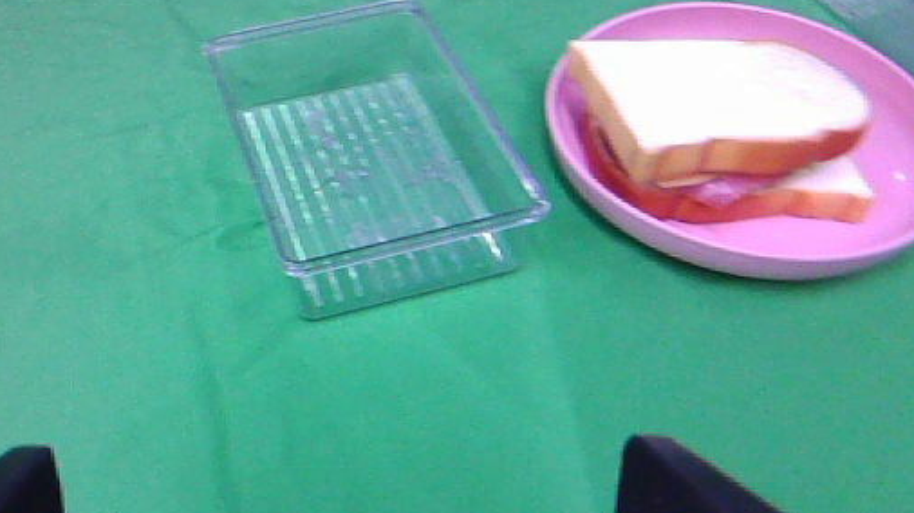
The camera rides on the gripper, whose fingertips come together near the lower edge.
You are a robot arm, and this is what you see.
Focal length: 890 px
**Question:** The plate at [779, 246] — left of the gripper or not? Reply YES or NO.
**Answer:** NO

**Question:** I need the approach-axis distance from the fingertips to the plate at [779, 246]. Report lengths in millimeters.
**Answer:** 331 millimeters

